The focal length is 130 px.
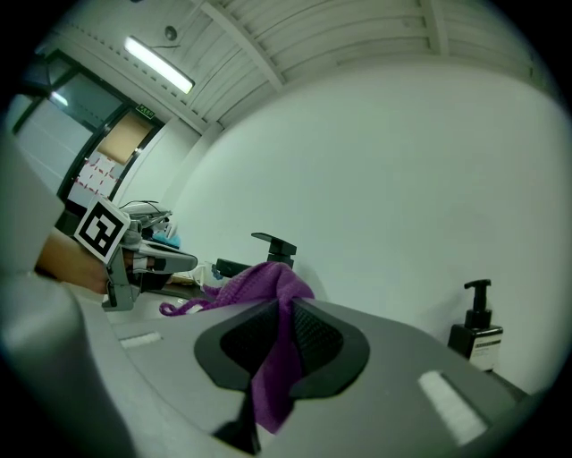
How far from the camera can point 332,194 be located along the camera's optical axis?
327 mm

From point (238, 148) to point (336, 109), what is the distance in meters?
0.747

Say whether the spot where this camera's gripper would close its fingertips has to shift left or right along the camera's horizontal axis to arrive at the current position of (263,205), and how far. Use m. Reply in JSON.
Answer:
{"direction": "left", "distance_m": 0.075}

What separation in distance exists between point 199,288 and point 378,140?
0.701 meters

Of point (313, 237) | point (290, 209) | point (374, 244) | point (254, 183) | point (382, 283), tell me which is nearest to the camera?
point (382, 283)

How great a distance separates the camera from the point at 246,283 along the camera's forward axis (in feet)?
0.342

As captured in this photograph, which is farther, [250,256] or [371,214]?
[250,256]

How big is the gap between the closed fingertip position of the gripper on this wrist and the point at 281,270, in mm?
18

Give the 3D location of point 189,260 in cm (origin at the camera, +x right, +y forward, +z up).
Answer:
(-16.7, 19.9, -5.6)

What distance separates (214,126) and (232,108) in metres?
0.552

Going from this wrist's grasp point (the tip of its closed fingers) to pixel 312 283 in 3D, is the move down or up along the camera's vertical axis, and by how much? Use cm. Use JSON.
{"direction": "down", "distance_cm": 6.1}

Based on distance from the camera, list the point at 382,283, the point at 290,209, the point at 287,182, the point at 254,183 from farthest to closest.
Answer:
the point at 254,183 > the point at 287,182 > the point at 290,209 > the point at 382,283

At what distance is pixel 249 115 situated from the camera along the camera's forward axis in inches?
52.12

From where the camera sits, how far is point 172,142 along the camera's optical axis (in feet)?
5.591

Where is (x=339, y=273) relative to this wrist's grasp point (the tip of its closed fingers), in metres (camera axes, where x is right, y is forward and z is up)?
(0.109, 0.140, -0.035)

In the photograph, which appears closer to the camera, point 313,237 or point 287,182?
point 313,237

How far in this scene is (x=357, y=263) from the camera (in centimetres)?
23.5

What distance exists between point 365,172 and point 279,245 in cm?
27.7

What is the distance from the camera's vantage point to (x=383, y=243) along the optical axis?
22.2cm

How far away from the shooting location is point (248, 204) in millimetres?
504

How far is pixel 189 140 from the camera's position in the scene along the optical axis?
190.1cm

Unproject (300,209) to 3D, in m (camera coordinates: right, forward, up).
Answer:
(0.037, 0.360, 0.050)

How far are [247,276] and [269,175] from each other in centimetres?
47.7

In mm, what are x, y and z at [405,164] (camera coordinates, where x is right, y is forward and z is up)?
(284, 244, 154)

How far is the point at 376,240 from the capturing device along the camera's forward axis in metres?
0.231

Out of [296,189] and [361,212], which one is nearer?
[361,212]

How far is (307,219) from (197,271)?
0.360 m
